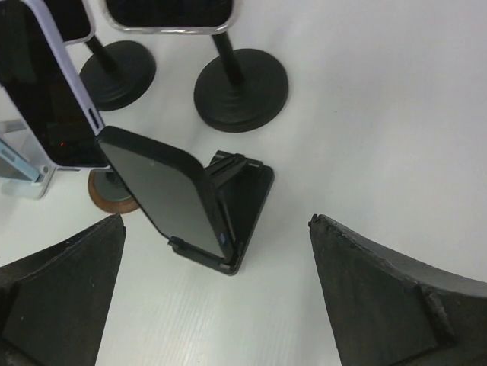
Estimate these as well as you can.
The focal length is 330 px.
Moving sideways, through which edge could the phone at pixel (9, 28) leave the frame only after the longer trip: right or left? Format: JSON
Answer:
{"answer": "right"}
Sweeping your eyes across from the left edge, would the phone be seen after or before the midpoint? Format: JSON
Answer:
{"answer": "before"}
